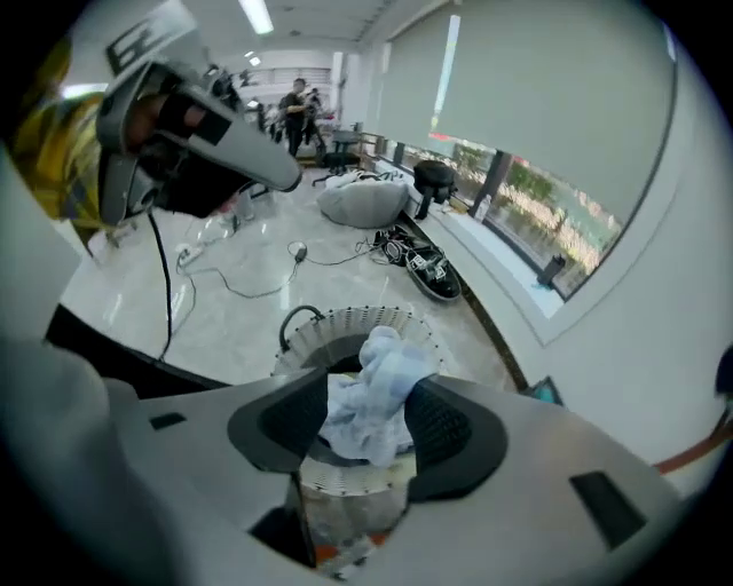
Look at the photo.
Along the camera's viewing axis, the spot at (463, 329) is 95.9 centimetres out.
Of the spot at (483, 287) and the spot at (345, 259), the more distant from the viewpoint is the spot at (345, 259).
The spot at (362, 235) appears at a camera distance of 145.7 centimetres.
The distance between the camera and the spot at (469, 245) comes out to 103.9 centimetres.
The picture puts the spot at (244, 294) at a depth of 89.6 centimetres.
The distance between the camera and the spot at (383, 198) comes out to 131.1 centimetres.
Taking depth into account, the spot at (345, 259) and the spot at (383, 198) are 60.1 centimetres apart.
